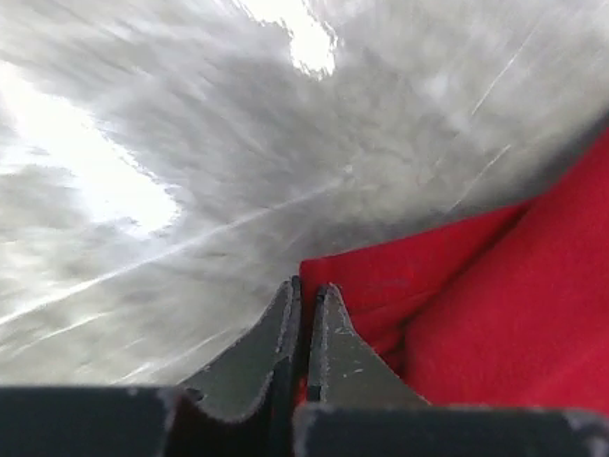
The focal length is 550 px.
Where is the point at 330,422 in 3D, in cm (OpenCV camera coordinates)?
(0.2, 1.2, 3.3)

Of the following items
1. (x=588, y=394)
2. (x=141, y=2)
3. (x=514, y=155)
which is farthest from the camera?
(x=588, y=394)

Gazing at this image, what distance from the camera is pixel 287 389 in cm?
8.2

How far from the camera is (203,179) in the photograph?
0.18m

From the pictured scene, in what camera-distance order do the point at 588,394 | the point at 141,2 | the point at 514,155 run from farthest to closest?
the point at 588,394 → the point at 514,155 → the point at 141,2

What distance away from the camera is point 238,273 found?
192mm

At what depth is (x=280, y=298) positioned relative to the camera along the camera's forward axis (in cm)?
13.1

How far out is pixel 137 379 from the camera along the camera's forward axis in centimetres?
20.1

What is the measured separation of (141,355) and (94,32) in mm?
109

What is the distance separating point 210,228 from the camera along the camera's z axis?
0.19 m

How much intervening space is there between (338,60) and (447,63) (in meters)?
0.04

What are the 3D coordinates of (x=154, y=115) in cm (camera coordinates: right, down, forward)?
(-4.7, -3.5, 17.4)

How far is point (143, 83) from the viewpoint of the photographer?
171 millimetres

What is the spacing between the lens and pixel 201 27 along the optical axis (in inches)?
6.59

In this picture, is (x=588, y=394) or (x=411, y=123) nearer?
(x=411, y=123)

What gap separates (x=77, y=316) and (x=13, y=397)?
0.17m

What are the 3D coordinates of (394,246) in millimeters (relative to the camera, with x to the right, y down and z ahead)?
(30, 6, 182)

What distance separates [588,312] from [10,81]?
0.21 metres

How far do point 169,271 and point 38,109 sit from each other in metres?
0.07

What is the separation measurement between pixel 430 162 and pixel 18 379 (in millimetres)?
163

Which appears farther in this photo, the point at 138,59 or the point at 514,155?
the point at 514,155

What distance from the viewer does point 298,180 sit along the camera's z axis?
0.607 feet
